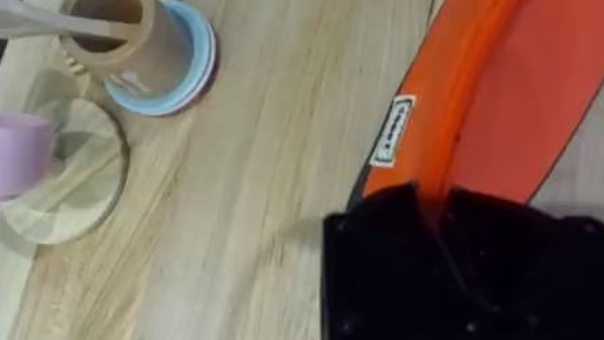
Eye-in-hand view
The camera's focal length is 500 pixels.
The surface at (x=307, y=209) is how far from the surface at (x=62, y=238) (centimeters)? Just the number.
16.6
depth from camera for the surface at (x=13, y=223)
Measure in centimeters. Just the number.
34.6
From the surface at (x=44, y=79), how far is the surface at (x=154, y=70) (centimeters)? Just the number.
12.9
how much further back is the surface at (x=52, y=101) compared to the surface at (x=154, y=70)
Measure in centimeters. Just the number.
6.4
